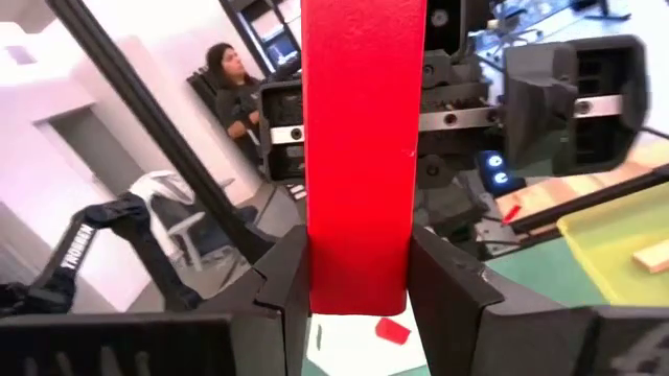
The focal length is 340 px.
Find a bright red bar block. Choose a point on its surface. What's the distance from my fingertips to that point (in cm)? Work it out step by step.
Where the fingertips would meet: at (365, 243), depth ≈ 10.9 cm
Bright red bar block: at (361, 34), depth ≈ 8.3 cm
Ahead = object depth - fingertip depth = 8.3 - 10.9 = -2.6 cm
Right of the fingertips ≈ -0.4 cm
Down from the fingertips ≈ -5.5 cm
Total distance = sqrt(ahead^2 + right^2 + down^2) = sqrt((-2.6)^2 + (-0.4)^2 + (-5.5)^2) = 6.1 cm
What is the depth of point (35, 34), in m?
3.816
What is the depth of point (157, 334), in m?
0.034
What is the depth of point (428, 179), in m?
0.192
